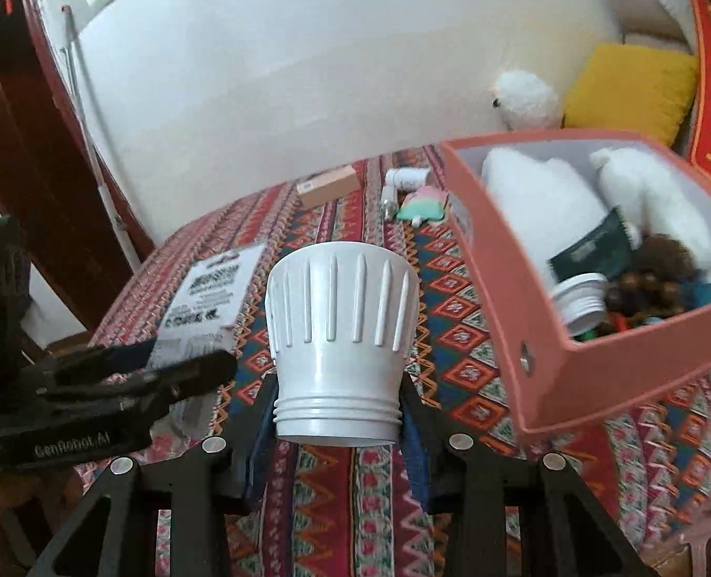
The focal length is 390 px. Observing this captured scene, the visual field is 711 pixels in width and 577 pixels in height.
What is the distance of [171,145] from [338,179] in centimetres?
63.7

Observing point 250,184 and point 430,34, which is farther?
point 250,184

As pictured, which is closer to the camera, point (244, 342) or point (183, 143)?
point (244, 342)

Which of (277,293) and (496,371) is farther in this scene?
(496,371)

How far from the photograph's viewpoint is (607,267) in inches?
8.76

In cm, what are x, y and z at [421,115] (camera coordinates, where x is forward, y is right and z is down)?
(79.1, 17.3, -45.5)

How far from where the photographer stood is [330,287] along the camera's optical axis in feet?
0.281

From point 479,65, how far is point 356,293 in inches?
34.73

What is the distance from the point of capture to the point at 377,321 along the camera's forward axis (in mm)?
86

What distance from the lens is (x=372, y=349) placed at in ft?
0.275

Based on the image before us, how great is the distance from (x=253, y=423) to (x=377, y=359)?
0.035 m

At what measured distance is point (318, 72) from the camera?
74.2cm

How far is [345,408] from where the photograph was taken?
0.076 metres

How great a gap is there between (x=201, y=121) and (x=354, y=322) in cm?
102.1

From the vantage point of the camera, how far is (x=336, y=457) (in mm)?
276

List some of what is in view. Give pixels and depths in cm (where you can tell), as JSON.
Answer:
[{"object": "dark wooden door", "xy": [15, 119]}, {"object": "salmon box", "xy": [543, 344]}, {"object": "white jar", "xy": [579, 302], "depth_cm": 21.7}]

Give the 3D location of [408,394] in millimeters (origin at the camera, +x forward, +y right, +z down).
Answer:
(89, 15, 29)

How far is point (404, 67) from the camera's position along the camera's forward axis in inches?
28.05
